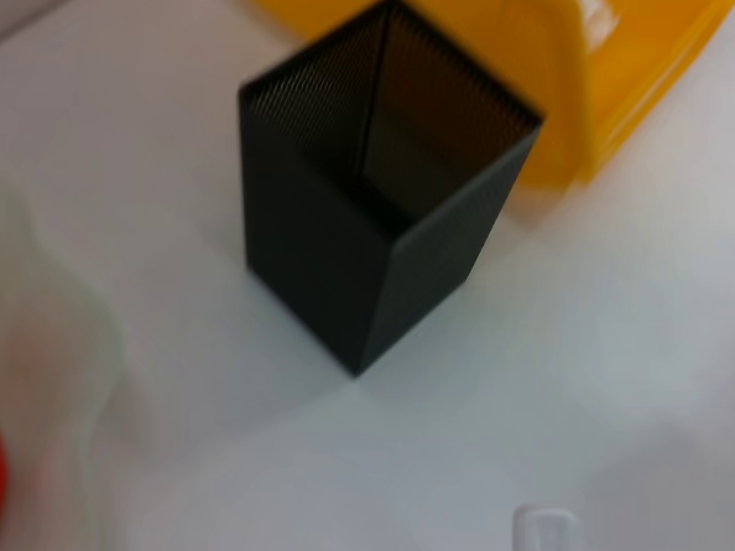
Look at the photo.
Is the point seen at (621, 62) nearer the camera than the surface at (121, 219) is? True or false? Answer: False.
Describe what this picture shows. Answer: A black mesh pen holder stands in front of a yellow-orange plastic container, with a pale translucent item at the left edge and a small clear or whitish piece at the bottom.
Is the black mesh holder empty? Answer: Yes, nothing can be seen inside the black holder.
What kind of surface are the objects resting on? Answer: They are on a plain white or light grey surface.
